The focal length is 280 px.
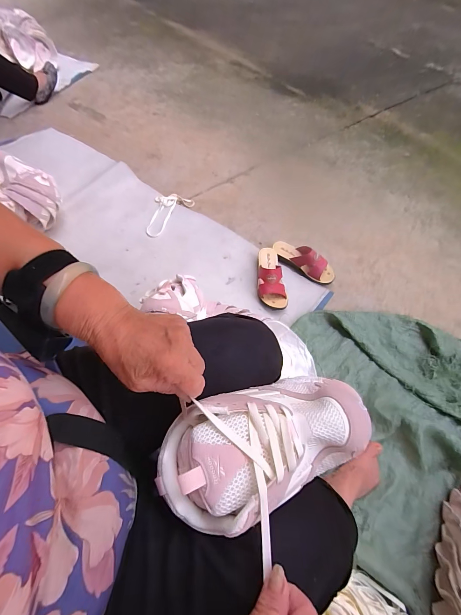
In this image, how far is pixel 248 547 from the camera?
26.1cm

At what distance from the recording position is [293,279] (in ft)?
3.023

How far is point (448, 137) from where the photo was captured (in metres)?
1.423

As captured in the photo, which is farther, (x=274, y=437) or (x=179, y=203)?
(x=179, y=203)

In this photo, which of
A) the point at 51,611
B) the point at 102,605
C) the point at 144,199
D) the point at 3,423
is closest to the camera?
the point at 3,423

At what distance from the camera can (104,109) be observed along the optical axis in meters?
1.469

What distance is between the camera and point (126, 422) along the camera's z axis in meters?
0.326

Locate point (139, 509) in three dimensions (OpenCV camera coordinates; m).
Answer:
(-0.100, 0.221, 0.304)

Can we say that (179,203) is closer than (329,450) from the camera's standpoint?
No

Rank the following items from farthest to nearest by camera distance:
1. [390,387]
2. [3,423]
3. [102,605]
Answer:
[390,387]
[102,605]
[3,423]

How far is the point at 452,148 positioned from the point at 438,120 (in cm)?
28.7

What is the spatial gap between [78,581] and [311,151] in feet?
5.353

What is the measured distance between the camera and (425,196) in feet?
3.782

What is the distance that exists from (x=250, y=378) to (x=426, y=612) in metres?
0.640

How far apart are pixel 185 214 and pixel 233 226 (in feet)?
0.632

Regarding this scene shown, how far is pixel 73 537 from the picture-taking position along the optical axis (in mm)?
217

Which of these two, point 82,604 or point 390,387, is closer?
point 82,604

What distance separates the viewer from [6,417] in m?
0.177

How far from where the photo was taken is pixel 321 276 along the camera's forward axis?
90.9cm

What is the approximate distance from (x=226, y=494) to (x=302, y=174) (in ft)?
4.631

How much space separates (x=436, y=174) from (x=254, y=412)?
1.449 metres

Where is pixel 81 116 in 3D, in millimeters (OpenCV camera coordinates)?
(-766, -981, 1427)

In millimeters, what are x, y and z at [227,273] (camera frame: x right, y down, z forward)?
(-12, -115, 948)
